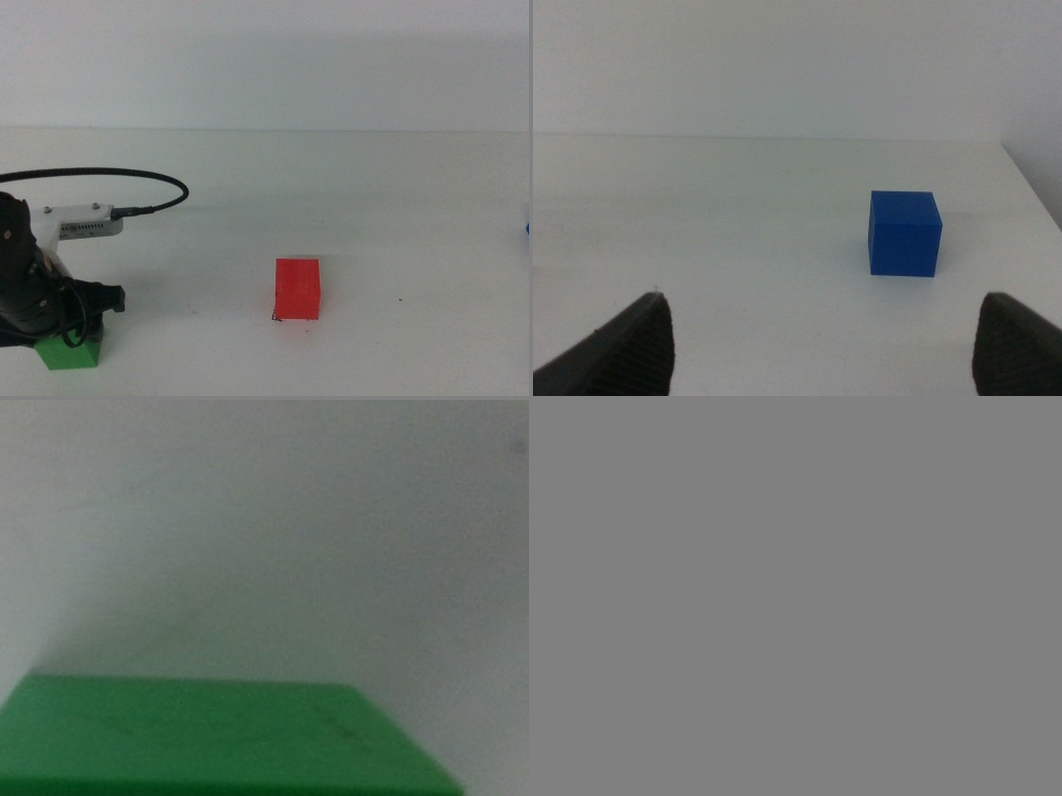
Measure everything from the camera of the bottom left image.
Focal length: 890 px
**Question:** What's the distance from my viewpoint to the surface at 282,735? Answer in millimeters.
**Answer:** 114 mm

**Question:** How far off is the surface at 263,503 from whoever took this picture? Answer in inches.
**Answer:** 5.3 in

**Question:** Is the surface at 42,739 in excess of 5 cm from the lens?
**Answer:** Yes

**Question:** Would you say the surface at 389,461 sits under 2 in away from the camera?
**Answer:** No

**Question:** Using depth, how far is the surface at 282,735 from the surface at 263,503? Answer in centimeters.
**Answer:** 3.8 cm

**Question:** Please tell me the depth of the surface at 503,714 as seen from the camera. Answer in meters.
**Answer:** 0.145 m

